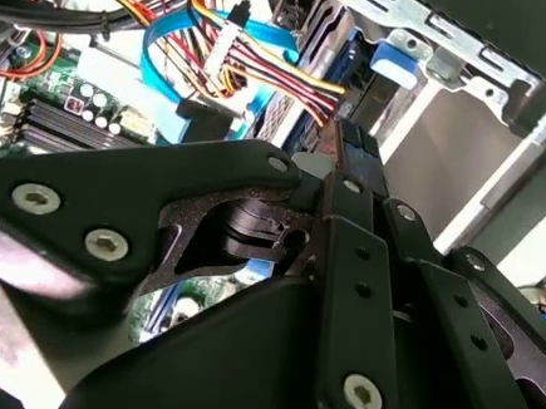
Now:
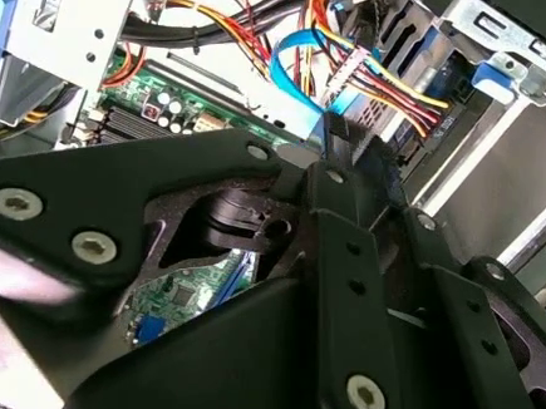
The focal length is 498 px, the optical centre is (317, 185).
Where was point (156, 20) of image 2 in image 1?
[58, 3]
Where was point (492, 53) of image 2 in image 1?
[389, 30]
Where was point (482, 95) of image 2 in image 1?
[384, 79]
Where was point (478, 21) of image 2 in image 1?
out of view
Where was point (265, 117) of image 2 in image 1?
hidden
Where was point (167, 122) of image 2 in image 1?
[92, 116]
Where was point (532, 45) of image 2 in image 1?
[429, 20]
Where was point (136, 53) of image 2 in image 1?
[52, 41]
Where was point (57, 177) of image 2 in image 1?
on the gripper
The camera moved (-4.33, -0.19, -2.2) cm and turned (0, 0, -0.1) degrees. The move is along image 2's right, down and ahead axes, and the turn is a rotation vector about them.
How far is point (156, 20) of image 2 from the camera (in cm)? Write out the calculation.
Match in image 1: (58, 3)
Lens distortion: small
Without the rotation = (58, 3) rotated by (0, 0, 0.1) degrees = (58, 3)
Parallax in x = 58 - 156 = -98 px
Pixels from centre = 58 - 317 = -259 px
Depth = (focal length * move right - pixels from centre * move ahead) / parallax = (498 * (-4.33) - (-259) * (-2.2)) / (-98) = (-2156.34 - 569.8) / (-98) = -2726.14 / (-98) = 27.8 cm
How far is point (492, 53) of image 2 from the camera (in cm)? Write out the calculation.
Match in image 1: (389, 30)
Lens distortion: small
Without the rotation = (389, 30) rotated by (0, 0, 0.1) degrees = (389, 30)
Parallax in x = 389 - 492 = -103 px
Pixels from centre = 389 - 317 = 72 px
Depth = (focal length * move right - pixels from centre * move ahead) / parallax = (498 * (-4.33) - 72 * (-2.2)) / (-103) = (-2156.34 - (-158.4)) / (-103) = -1997.94 / (-103) = 19.4 cm
